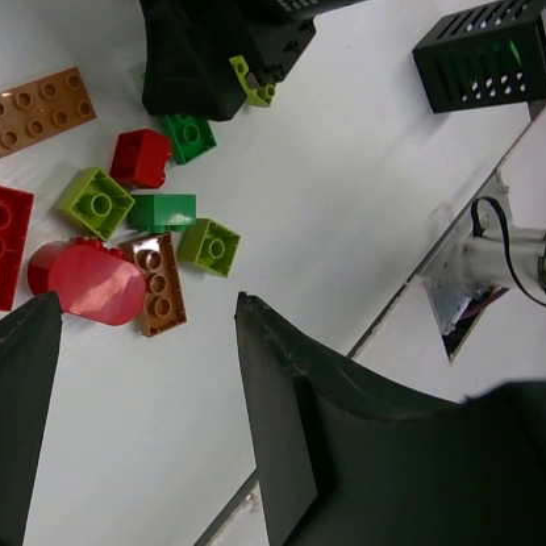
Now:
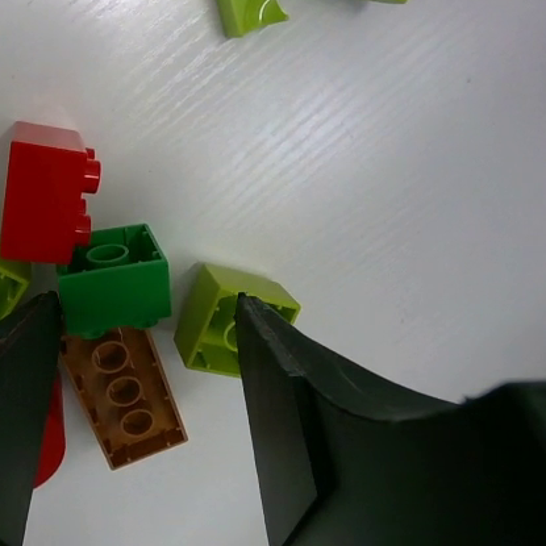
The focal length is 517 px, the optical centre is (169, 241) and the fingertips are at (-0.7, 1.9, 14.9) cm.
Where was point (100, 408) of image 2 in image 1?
[147, 293]
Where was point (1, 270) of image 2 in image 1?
[125, 192]
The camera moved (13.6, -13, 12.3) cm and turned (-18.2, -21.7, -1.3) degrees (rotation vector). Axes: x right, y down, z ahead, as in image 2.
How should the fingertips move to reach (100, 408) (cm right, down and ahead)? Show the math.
Match in image 1: (147, 293)
Lens distortion: small
Corrected for the turn = (147, 293) rotated by (18.2, 21.7, 1.3) degrees = (354, 125)
Parallax in y = 125 - 408 = -283 px
Pixels from centre = 125 - 241 = -116 px
Depth = (focal length * move down - pixels from centre * move ahead) / parallax = (517 * (-13) - (-116) * 12.3) / (-283) = (-6721 - (-1426.8)) / (-283) = -5294.2 / (-283) = 18.7 cm
Right of the camera = (x - centre x) * depth / focal length = (100 - 169) * 18.7 / 517 = -2.5 cm
Down from the camera = (y - centre y) * depth / focal length = (408 - 241) * 18.7 / 517 = 6.0 cm
Offset = (right, down, depth) - fingertips = (-2.5, 6.0, 18.7) - (-0.7, 1.9, 14.9) = (-1.8, 4.1, 3.8) cm
Would closing now pinch that exact spot? no
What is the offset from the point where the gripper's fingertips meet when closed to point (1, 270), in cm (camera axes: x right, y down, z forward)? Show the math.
Match in image 1: (125, 192)
Lens distortion: small
Corrected for the turn = (125, 192) rotated by (18.2, 21.7, 1.3) degrees = (336, 8)
Parallax in x = 336 - 1 = 335 px
Pixels from centre = 336 - 169 = 167 px
Depth = (focal length * move right - pixels from centre * move ahead) / parallax = (517 * 13.6 - 167 * 12.3) / 335 = (7031.2 - 2054.1) / 335 = 4977.1 / 335 = 14.9 cm
Right of the camera = (x - centre x) * depth / focal length = (1 - 169) * 14.9 / 517 = -4.8 cm
Down from the camera = (y - centre y) * depth / focal length = (270 - 241) * 14.9 / 517 = 0.8 cm
Offset = (right, down, depth) - fingertips = (-4.8, 0.8, 14.9) - (-0.7, 1.9, 14.9) = (-4.1, -1.1, 0.0) cm
Would closing now pinch that exact spot? maybe
